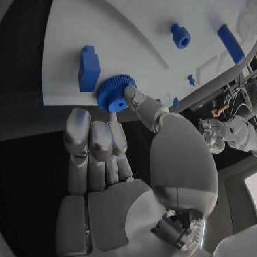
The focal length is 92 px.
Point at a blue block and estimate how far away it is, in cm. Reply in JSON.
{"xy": [89, 68], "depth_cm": 5.7}
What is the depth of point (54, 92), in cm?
8.1
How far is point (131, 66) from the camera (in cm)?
10.5
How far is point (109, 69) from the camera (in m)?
0.09
